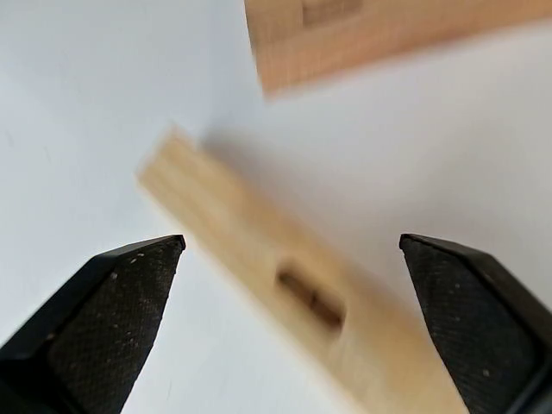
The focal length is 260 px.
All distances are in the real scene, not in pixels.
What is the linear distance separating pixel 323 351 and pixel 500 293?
60 mm

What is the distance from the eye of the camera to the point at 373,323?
3.77 inches

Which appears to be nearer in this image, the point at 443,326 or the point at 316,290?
the point at 443,326

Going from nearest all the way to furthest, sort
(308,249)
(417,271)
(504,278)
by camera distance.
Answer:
1. (504,278)
2. (417,271)
3. (308,249)

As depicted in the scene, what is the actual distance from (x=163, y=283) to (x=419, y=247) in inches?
3.34

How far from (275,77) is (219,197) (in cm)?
8.5

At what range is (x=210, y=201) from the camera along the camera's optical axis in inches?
5.19

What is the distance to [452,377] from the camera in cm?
6.9

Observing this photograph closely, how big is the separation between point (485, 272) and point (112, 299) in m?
0.088

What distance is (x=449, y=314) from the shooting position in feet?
0.233

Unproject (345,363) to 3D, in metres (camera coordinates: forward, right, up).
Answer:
(0.093, 0.022, -0.050)

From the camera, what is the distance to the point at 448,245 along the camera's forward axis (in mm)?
78

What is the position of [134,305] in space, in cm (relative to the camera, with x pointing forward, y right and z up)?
(7.1, -4.1, -2.2)

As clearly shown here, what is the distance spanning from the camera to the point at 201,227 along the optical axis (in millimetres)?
127

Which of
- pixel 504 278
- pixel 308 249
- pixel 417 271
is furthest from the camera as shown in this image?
pixel 308 249

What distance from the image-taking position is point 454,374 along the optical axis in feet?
0.224

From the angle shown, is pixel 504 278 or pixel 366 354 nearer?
pixel 504 278

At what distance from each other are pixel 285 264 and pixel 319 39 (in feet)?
0.409

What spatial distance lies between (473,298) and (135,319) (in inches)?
3.40

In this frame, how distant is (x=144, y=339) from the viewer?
75 mm

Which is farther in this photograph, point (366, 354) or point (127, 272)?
point (366, 354)

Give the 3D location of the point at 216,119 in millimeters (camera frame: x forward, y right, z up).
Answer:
(157, -41, 63)

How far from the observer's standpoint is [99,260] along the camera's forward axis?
0.066 metres
